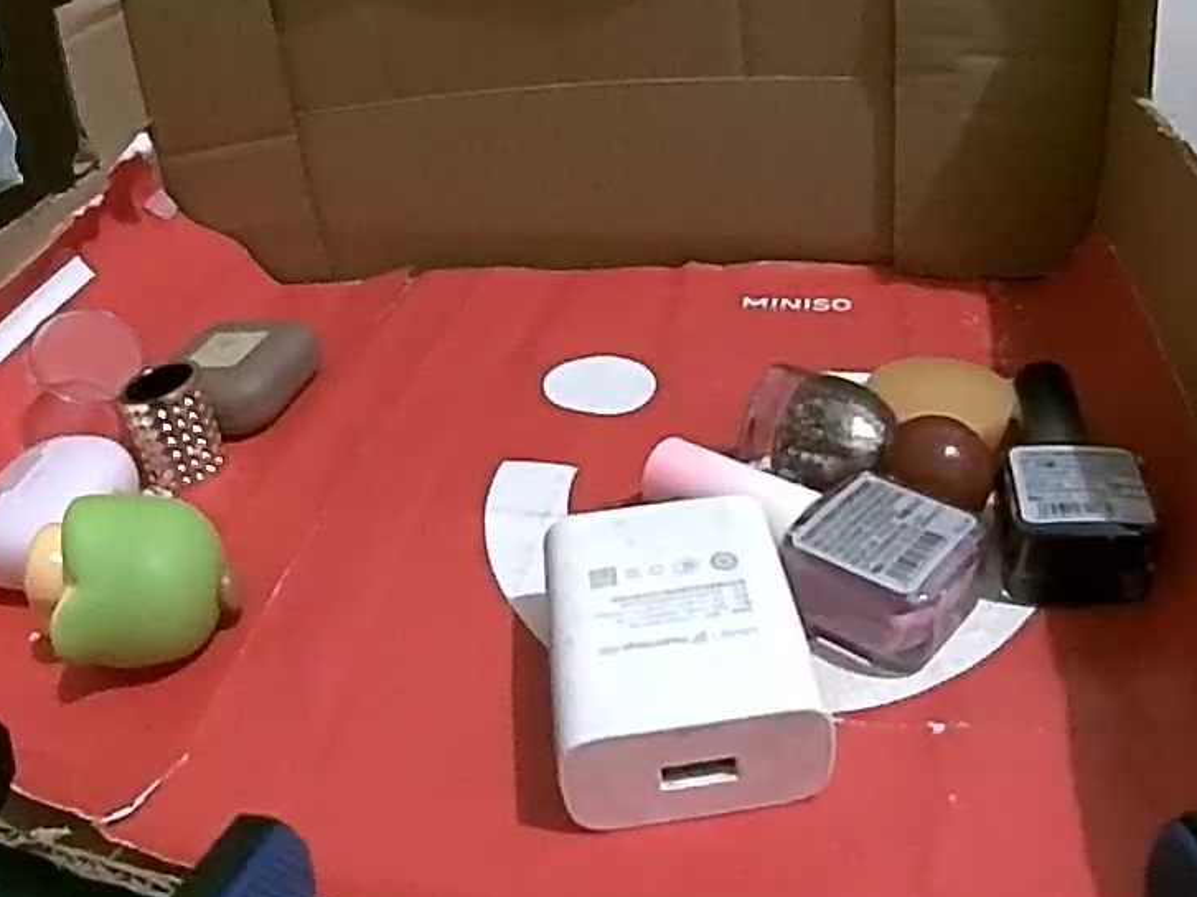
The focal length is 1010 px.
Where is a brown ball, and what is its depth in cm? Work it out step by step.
Location: (937, 455)
Edges: (892, 435), (991, 478)
Size in the image = sqrt((991 - 892)**2 + (478 - 435)**2) = 108 px
Real size ~ 2.4 cm
Distance from the camera = focal length * real size / size in the image = 1010 * 2.4 / 108 = 22.4 cm
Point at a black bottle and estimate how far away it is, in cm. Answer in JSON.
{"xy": [1074, 508], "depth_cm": 20.2}
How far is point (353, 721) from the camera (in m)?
0.190
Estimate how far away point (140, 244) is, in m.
0.323
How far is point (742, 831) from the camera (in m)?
0.170
